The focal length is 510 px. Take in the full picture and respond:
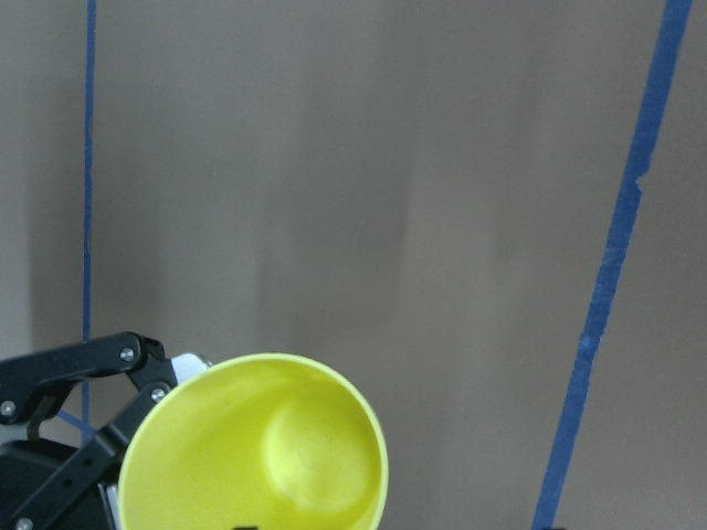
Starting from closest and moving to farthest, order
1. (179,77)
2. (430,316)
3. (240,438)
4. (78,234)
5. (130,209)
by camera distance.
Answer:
(240,438) < (430,316) < (179,77) < (130,209) < (78,234)

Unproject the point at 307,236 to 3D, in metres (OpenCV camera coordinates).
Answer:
(-0.030, -0.017, 0.329)

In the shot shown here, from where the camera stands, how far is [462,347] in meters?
0.29

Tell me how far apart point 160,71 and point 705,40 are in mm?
331

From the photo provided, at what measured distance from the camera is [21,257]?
0.49 metres

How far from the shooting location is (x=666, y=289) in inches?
9.31

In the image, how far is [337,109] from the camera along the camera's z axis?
30.5cm

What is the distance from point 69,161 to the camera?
1.431 ft

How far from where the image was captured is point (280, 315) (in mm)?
349

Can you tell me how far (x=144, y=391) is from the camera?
18.3 centimetres

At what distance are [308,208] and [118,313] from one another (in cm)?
21.7

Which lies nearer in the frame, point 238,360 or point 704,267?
point 238,360

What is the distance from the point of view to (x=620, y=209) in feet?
0.79

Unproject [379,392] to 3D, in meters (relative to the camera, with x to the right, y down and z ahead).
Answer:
(0.016, 0.081, 0.320)

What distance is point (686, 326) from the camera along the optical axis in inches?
9.23

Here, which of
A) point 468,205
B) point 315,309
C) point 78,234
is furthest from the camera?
point 78,234

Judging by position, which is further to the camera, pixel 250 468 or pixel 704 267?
pixel 704 267

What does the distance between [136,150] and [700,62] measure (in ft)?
1.19

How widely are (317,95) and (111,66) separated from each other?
0.633ft

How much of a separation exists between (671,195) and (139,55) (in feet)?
1.18

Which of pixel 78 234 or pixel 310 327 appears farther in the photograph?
pixel 78 234

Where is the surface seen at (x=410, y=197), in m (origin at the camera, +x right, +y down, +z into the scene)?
(0.032, -0.038, 0.291)

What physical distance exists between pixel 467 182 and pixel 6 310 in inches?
19.48
